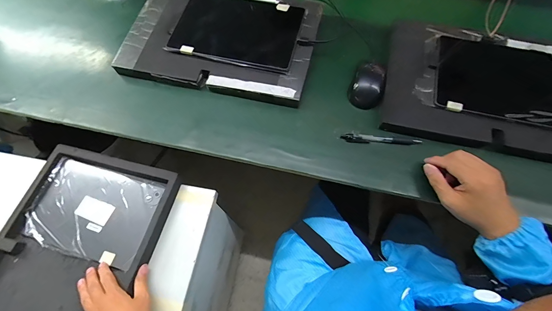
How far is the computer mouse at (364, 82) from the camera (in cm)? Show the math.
Opposite edges: (377, 64), (358, 108)
Actual size across the view ≈ 9.6 cm
Size in pixels = √((377 - 358)² + (108 - 64)²) = 48 px
Focal length ≈ 260 px
Depth = focal length · actual size / size in pixels = 260 · 9.6 / 48 = 52.0 cm
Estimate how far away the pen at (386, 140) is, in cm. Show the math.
Opposite edges: (339, 136), (422, 142)
Actual size across the view ≈ 15.1 cm
Size in pixels = √((422 - 339)² + (142 - 136)²) = 83 px
Depth = focal length · actual size / size in pixels = 260 · 15.1 / 83 = 47.3 cm
